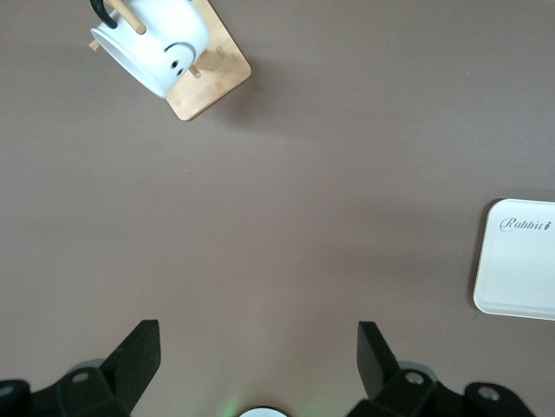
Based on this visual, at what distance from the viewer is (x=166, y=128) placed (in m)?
0.635

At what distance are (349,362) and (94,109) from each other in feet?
2.331

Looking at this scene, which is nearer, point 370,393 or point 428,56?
point 370,393

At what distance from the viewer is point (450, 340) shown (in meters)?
0.659

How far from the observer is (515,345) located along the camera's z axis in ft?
2.133

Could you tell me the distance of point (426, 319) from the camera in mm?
656

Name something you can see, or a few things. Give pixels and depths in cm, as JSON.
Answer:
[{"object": "tray", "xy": [520, 261], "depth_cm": 61.9}, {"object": "cup", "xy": [151, 48], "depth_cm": 33.1}]

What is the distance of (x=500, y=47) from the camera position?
0.569 meters

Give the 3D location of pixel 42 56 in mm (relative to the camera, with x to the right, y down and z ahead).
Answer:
(-452, -294, 632)

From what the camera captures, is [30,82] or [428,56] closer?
[428,56]

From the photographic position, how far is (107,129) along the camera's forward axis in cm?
64.4

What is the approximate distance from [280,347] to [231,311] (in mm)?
125

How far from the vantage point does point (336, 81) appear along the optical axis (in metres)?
0.598

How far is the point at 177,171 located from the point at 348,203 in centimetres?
33.2

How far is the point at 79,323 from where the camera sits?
717 mm

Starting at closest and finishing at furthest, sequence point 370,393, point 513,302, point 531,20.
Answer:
point 370,393
point 531,20
point 513,302

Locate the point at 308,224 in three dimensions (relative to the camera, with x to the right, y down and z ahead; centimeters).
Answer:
(5.3, 2.4, 64.4)

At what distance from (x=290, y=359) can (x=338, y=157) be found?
419 millimetres
